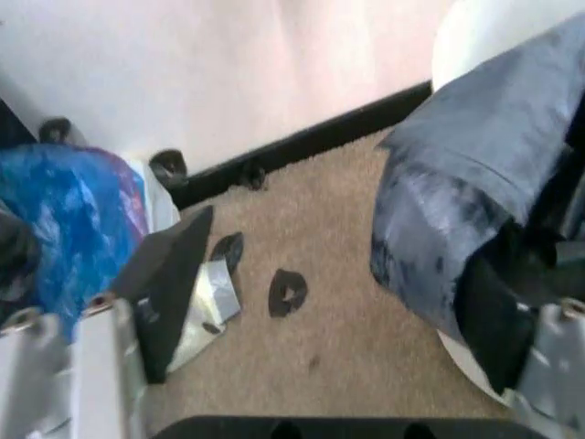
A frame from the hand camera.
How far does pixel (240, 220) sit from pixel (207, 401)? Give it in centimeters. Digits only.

24.1

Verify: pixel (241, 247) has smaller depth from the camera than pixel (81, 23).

No

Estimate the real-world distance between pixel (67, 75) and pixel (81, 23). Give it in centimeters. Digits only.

7.0

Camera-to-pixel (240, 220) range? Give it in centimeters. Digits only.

56.6

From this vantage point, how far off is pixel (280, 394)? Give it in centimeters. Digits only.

40.8

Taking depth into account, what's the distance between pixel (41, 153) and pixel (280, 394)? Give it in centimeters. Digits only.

40.5

